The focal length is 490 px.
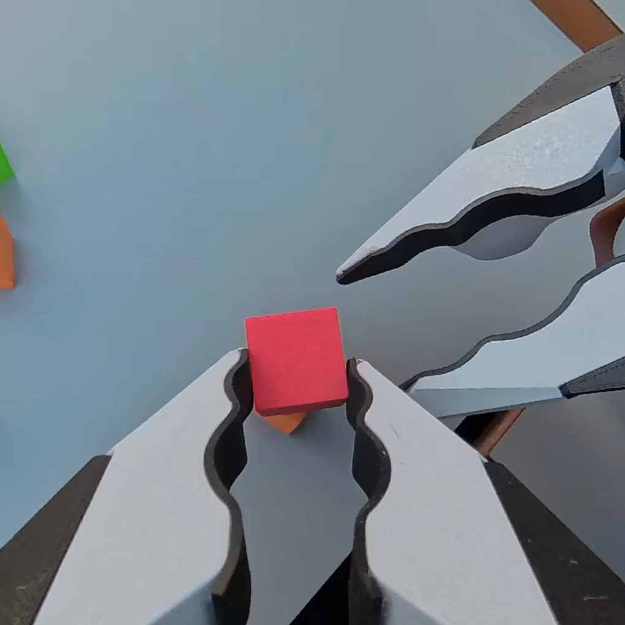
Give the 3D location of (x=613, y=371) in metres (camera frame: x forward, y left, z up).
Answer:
(0.137, -0.083, -0.019)

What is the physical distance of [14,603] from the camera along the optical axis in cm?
6.0

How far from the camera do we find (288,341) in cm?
13.4

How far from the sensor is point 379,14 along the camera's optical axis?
0.347 m

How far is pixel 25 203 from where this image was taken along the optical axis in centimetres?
23.9

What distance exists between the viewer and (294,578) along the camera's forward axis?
192mm

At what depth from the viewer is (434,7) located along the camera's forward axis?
363mm

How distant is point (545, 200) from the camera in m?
0.164

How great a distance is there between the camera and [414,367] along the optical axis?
0.817 ft

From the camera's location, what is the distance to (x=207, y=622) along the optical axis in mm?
61

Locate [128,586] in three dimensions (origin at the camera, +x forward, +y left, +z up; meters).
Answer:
(0.063, 0.026, -0.039)
